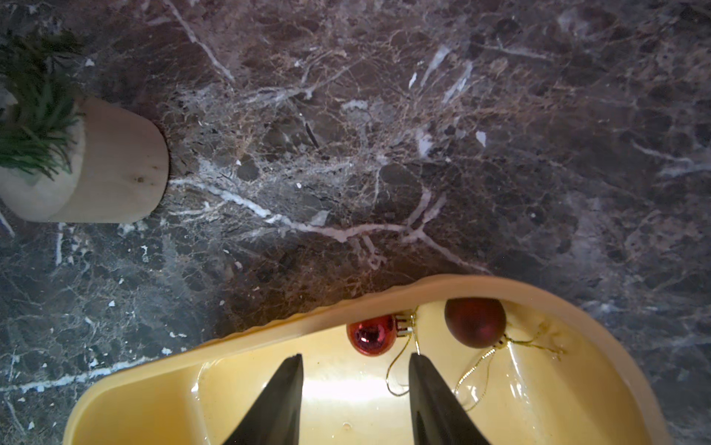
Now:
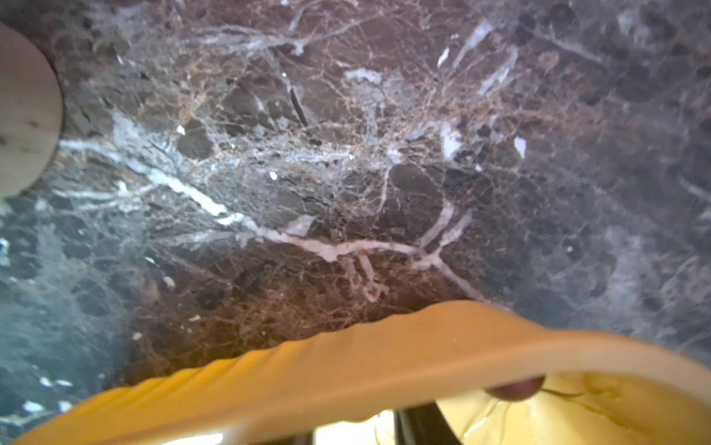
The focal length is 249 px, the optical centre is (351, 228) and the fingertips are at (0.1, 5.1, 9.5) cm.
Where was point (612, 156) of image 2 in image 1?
[564, 134]
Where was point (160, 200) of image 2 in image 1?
[229, 211]
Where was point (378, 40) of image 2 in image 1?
[363, 78]
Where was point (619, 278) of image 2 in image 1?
[582, 235]
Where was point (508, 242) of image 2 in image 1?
[478, 214]
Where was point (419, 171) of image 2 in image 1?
[402, 168]
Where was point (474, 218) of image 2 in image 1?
[448, 199]
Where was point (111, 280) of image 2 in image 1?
[204, 267]
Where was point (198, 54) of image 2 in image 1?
[245, 111]
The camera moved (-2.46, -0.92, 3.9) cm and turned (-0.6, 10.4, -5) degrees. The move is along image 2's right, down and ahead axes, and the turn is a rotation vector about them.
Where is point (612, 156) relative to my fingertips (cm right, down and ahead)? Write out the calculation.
In image 1: (564, 134)
Lens distortion: small
With the camera's turn undone = (564, 134) rotated by (0.6, -10.4, 5) degrees = (502, 158)
Disparity in x = 502 - 612 = -110 px
Pixels from centre = 502 - 351 = 151 px
Depth = (focal length · move right - pixels from centre · move ahead) / disparity = (249 · (-2.46) - 151 · 3.9) / (-110) = (-612.54 - 588.9) / (-110) = -1201.44 / (-110) = 10.9 cm
Right of the camera ≈ 11.4 cm
Down from the camera ≈ -2.9 cm
From the fingertips = (right, down, depth) - fingertips = (11.4, -2.9, 10.9) - (0.1, 5.1, 9.5) = (11.3, -8.0, 1.4) cm
Between the fingers? no
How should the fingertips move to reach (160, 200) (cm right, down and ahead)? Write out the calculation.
In image 1: (229, 211)
Lens distortion: small
With the camera's turn undone = (229, 211) rotated by (0.6, -10.4, 5) degrees = (169, 192)
Disparity in x = 169 - 160 = 9 px, too small to triangulate
Estimated depth ≈ 11.2 cm
Right of the camera = (x - centre x) · depth / focal length = (160 - 351) · 11.2 / 249 = -8.6 cm
Down from the camera = (y - centre y) · depth / focal length = (200 - 228) · 11.2 / 249 = -1.3 cm
From the fingertips = (right, down, depth) - fingertips = (-8.6, -1.3, 11.2) - (0.1, 5.1, 9.5) = (-8.7, -6.4, 1.7) cm
Between the fingers? no
